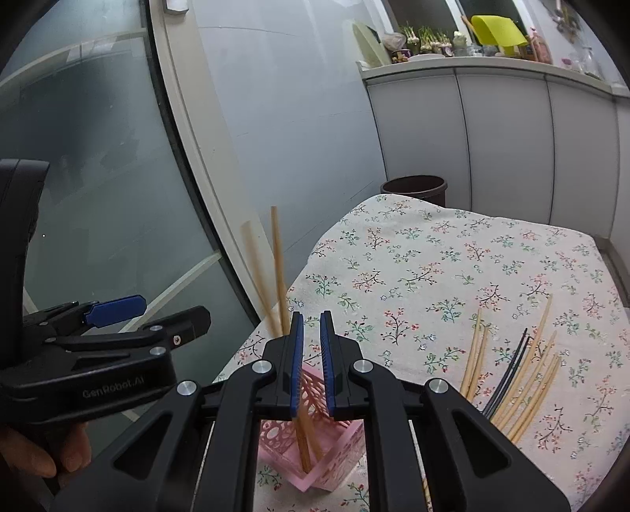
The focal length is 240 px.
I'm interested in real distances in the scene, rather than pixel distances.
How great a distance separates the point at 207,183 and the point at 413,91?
0.920 metres

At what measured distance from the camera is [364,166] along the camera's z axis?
88.9 centimetres

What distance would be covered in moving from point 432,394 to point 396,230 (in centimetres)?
45.6

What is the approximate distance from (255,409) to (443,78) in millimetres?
1082

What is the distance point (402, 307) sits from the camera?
0.321 m

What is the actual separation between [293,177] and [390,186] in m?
0.463

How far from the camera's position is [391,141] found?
94.2 cm

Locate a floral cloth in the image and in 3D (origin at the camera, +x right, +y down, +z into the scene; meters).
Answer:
(433, 268), at (0.203, 0.012, 0.366)

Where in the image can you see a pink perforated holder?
(315, 464)

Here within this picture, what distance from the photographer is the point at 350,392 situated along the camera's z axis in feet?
0.227

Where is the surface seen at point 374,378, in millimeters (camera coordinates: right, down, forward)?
(21, 38, 71)

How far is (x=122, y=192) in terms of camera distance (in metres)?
0.212

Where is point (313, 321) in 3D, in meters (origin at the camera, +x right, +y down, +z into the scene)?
(0.004, 0.088, 0.349)

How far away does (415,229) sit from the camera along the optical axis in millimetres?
474

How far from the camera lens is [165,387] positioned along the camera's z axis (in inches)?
3.09

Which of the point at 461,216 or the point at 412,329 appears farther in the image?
the point at 461,216

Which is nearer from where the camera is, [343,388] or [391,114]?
[343,388]

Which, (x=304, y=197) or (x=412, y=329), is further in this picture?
(x=304, y=197)

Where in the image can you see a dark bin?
[414, 187]

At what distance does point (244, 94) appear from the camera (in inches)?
17.12
